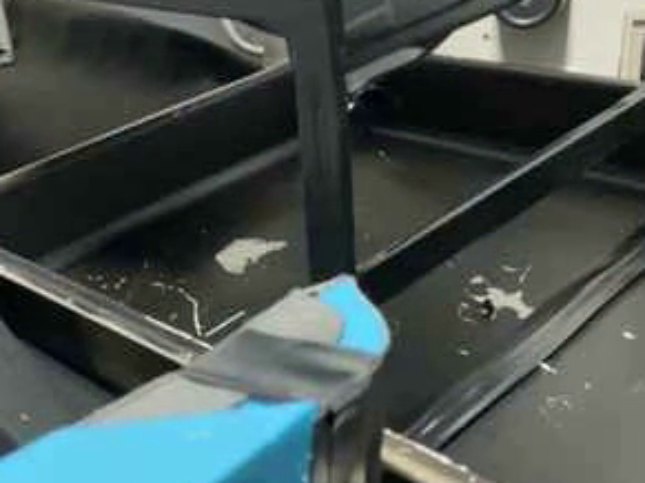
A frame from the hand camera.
Query: Depth reading at pixel (83,187)? Answer in cm. Answer in JSON.
Result: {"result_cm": 42}
Query: How far does pixel (475,399) lie from the point of view of this shot? Answer in cm. Answer in JSON.
Result: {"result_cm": 32}
Query: Does pixel (413,477) appear closer to the camera than pixel (41,238) in this picture? Answer in JSON.
Result: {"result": true}
Query: Pixel (83,187) and pixel (561,419): distance? Answer in cm. Answer in JSON.
Result: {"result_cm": 22}
Query: I need to know if pixel (561,419) is closer than 20cm to the camera. Answer in JSON.
Result: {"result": false}
Query: Depth of pixel (256,134) minus depth of pixel (617,213)? Answer in cm. Answer in JSON.
Result: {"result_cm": 7}
Query: If you measured straight from pixel (617,213) to pixel (41,238) with a ruler, what would you get? Answer in cm. Answer in JSON.
Result: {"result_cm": 24}
